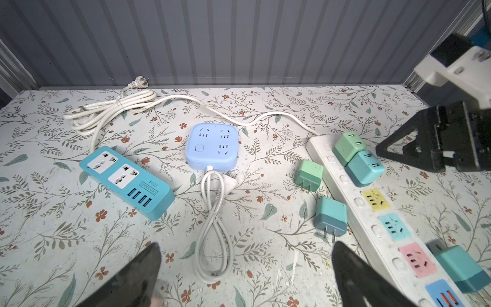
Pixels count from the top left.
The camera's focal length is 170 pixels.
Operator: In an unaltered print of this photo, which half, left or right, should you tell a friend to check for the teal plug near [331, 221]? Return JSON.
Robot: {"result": "right"}
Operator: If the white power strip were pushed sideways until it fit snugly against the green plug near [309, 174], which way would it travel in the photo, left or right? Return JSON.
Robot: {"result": "left"}
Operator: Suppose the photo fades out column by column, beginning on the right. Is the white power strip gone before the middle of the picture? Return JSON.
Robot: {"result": "yes"}
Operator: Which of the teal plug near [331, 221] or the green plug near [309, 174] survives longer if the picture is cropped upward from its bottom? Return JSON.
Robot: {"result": "the green plug"}
